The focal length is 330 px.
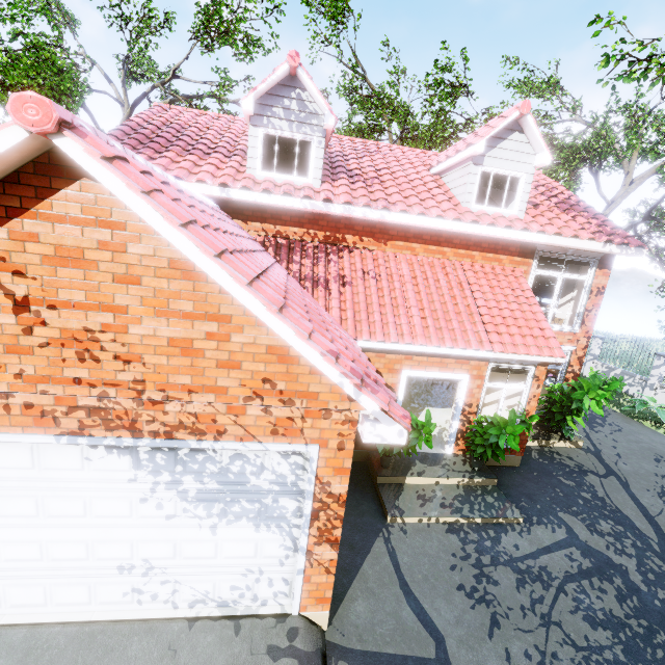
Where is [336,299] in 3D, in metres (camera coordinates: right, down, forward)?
(0.09, -0.79, 8.02)

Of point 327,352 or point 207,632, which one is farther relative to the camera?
point 207,632

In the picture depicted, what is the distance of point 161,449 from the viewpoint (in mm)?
3820

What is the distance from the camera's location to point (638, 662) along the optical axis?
473 cm

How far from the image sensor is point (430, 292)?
883 cm

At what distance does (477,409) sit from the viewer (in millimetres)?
8656

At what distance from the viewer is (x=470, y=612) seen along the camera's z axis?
5.14 metres

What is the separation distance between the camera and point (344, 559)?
5773 millimetres

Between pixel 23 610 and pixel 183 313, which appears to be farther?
pixel 23 610

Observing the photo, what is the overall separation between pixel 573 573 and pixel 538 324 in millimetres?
5466

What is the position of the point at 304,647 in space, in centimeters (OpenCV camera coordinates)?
(-35, 399, 420)

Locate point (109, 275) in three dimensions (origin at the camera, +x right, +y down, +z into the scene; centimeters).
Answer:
(-215, -55, 321)

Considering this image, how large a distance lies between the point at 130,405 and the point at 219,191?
242 inches

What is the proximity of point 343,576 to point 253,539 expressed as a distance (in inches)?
85.5

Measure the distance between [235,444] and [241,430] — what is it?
17cm

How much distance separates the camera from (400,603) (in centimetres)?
515

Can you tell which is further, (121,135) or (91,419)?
(121,135)

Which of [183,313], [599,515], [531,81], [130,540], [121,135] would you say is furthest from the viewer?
[531,81]

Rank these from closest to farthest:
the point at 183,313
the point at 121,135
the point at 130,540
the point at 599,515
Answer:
the point at 183,313, the point at 130,540, the point at 599,515, the point at 121,135

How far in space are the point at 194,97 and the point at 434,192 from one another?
1780cm

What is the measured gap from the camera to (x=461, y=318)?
8.43m

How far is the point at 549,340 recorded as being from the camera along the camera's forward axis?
8.52 m

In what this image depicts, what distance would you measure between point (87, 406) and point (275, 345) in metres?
2.06
